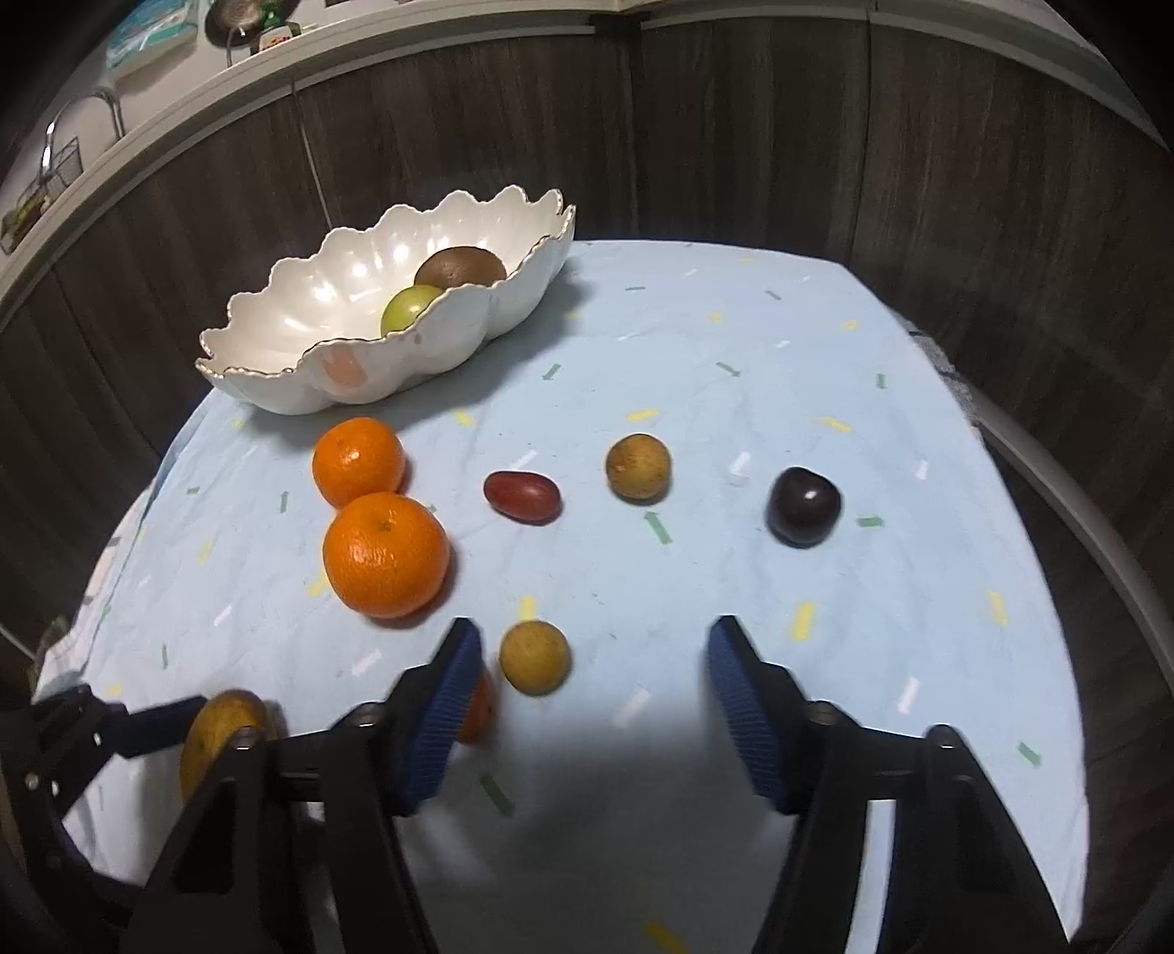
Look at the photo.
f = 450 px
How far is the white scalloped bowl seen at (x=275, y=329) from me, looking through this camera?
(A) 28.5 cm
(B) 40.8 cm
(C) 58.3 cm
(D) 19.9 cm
(A) 28.5 cm
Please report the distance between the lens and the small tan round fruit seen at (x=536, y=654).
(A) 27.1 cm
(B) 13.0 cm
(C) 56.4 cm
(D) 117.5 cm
(B) 13.0 cm
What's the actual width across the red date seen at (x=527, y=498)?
1.9 cm.
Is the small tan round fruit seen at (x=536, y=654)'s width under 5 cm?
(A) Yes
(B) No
(A) Yes
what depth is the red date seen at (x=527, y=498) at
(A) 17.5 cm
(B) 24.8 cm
(A) 17.5 cm
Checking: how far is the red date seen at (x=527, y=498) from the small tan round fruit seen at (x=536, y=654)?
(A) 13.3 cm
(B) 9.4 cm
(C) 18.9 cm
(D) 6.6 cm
(D) 6.6 cm
